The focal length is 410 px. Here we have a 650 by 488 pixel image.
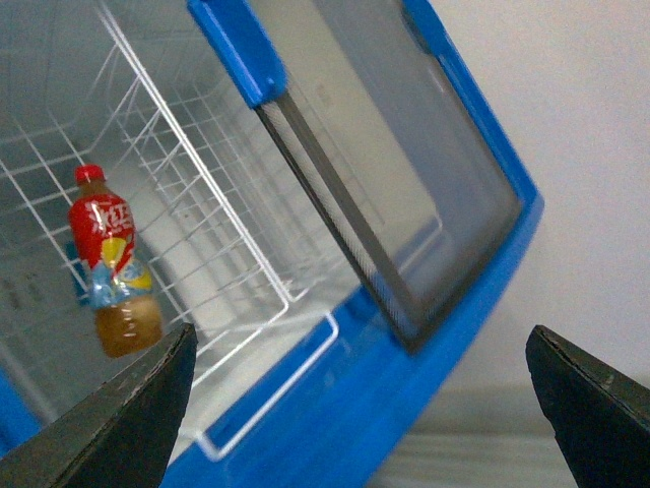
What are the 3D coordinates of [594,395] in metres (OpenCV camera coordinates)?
(0.051, 0.028, 0.076)

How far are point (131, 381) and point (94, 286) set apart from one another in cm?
39.3

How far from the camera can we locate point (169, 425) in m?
0.086

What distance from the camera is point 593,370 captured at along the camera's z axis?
80mm

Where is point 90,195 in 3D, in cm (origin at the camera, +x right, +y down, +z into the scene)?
(-25.3, -5.7, 43.3)

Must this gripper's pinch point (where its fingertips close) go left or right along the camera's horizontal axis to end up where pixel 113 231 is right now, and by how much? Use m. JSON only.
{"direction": "left", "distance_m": 0.233}

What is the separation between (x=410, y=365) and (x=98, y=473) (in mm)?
262

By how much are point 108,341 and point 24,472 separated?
39.7cm

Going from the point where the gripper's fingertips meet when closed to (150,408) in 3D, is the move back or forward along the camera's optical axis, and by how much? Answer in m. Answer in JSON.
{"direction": "back", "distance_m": 0.022}

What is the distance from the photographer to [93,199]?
1.408 feet

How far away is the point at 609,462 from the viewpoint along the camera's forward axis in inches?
2.93

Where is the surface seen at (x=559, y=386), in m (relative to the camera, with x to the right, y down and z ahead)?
(0.050, 0.030, 0.086)

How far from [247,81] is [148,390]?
254mm

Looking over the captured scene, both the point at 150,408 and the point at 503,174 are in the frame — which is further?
the point at 503,174

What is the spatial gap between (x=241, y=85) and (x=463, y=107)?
0.347m

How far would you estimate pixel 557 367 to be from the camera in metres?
0.087

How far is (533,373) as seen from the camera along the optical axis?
0.096m

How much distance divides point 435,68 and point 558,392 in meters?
0.509

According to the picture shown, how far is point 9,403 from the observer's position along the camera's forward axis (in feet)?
0.675

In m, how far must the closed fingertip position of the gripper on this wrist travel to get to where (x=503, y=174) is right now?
0.508

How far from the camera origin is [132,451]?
73mm

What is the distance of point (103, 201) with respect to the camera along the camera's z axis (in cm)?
43.1

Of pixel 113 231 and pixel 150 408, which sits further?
pixel 113 231
